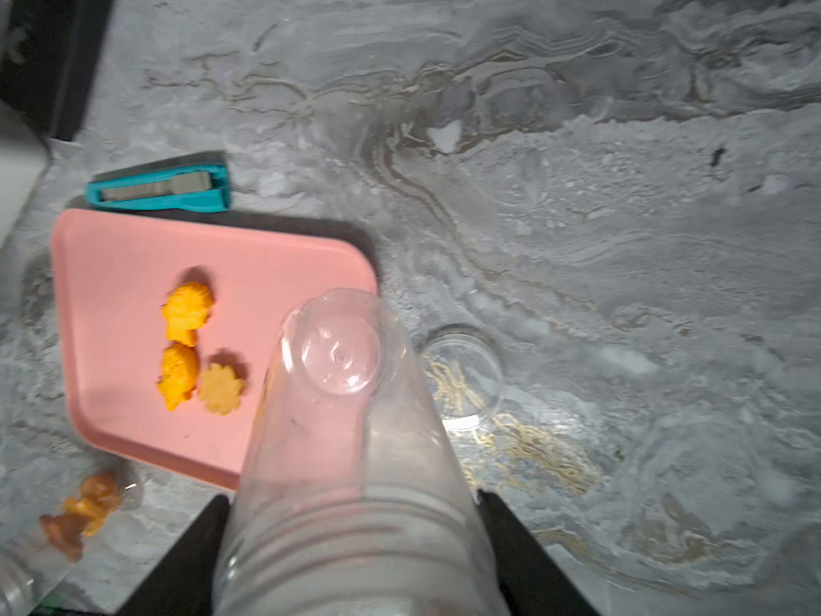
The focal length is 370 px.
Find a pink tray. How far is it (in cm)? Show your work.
Pixel: (125, 258)
Endpoints: (188, 475), (218, 226)
Size in pixels = √((218 − 188)² + (475 − 226)²) = 251 px
Actual size ≈ 22.3 cm
Distance from the camera = focal length × actual size / size in pixels = 370 × 22.3 / 251 = 32.9 cm
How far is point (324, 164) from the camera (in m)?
0.267
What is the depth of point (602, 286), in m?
0.233
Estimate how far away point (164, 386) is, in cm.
32.9
